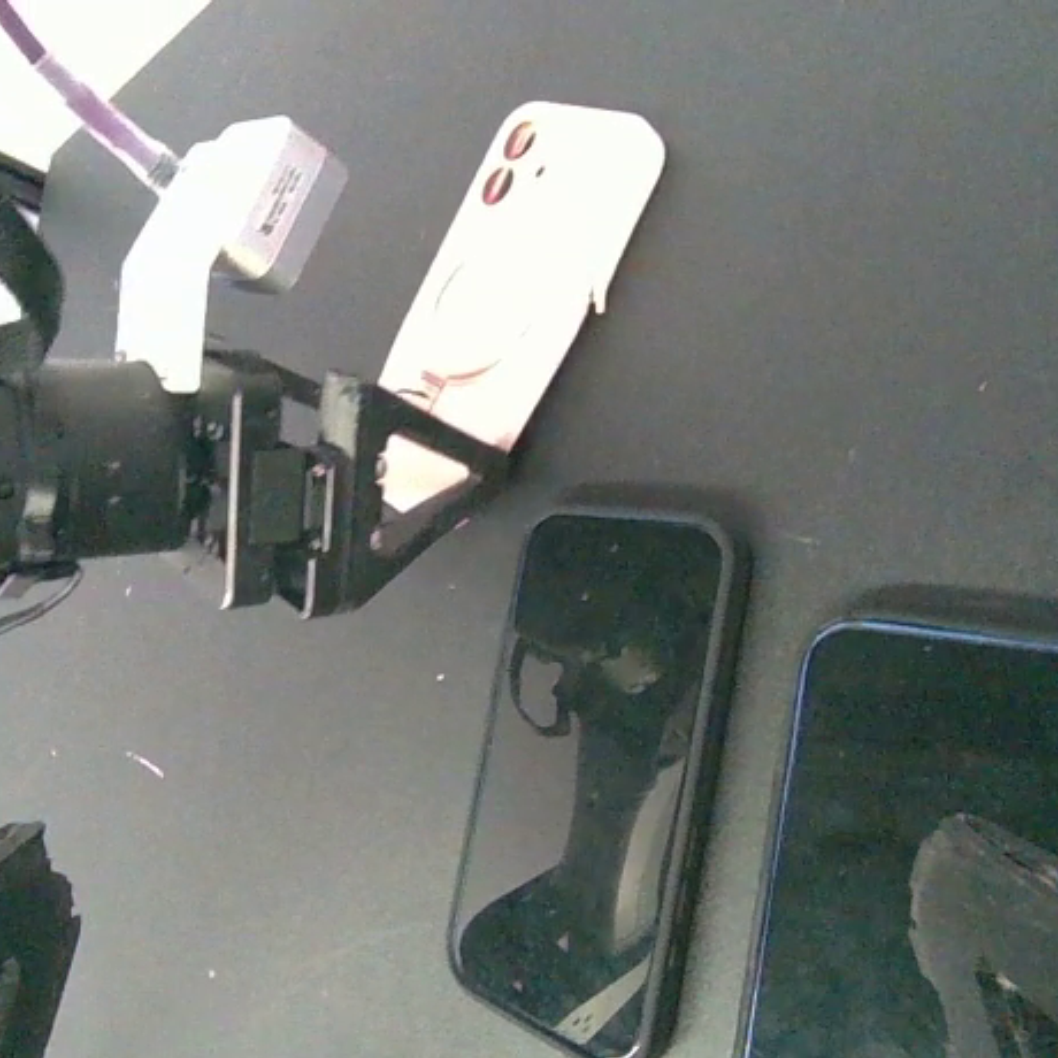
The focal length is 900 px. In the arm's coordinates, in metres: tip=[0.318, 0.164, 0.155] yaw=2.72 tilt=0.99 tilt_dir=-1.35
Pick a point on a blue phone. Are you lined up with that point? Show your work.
Blue phone: pixel (960, 737)
Going straight down, the gripper lands at: (916, 842)
Error right in the image ≈ 0.011 m
Error up in the image ≈ 0.021 m
Image right, in the arm's axes = (cos(yaw), sin(yaw)) = (cos(2.72), sin(2.72)) = (-0.912, 0.409)
Image up, in the arm's axes = (-sin(yaw), cos(yaw)) = (-0.409, -0.912)
Move = error right × image right + error up × image up = 0.011 × (-0.912, 0.409) + 0.021 × (-0.409, -0.912) = (-0.019, -0.015) m
Goal = tip + move = (0.318, 0.164) + (-0.019, -0.015) = (0.299, 0.149) m
Distance to move = √((-0.019)² + (-0.015)²) = 0.024 m
Lined up (within 0.02 m)? 0.024 ≥ 0.02, so no
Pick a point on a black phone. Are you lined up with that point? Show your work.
Black phone: pixel (596, 783)
Going straight down, the gripper lands at: (916, 842)
Error right in the image ≈ -0.083 m
Error up in the image ≈ 0.014 m
Image right, in the arm's axes = (cos(yaw), sin(yaw)) = (cos(2.72), sin(2.72)) = (-0.912, 0.409)
Image up, in the arm's axes = (-sin(yaw), cos(yaw)) = (-0.409, -0.912)
Move = error right × image right + error up × image up = -0.083 × (-0.912, 0.409) + 0.014 × (-0.409, -0.912) = (0.070, -0.047) m
Goal = tip + move = (0.318, 0.164) + (0.070, -0.047) = (0.388, 0.117) m
Distance to move = √(0.070² + (-0.047)²) = 0.084 m
Lined up (within 0.02 m)? 0.084 ≥ 0.02, so no
